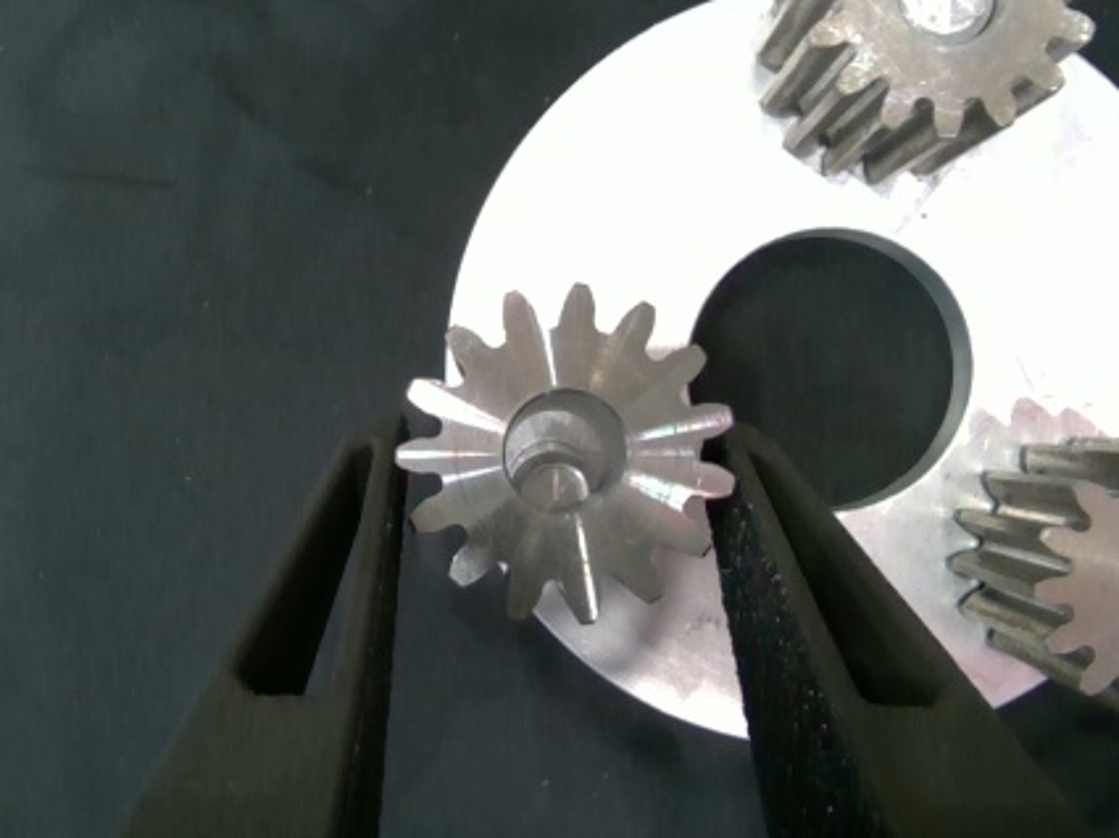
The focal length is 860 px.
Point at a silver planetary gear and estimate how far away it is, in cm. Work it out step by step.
Position in the image: (577, 483)
Opposite edges: (414, 523), (685, 400)
Span in the image = √((685 - 414)² + (523 - 400)²) = 298 px
Physical span ≈ 3.7 cm
Depth = focal length × physical span / span in the image = 860 × 3.7 / 298 = 10.7 cm
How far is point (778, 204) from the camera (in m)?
0.154
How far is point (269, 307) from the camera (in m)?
0.165
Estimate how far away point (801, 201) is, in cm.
15.3
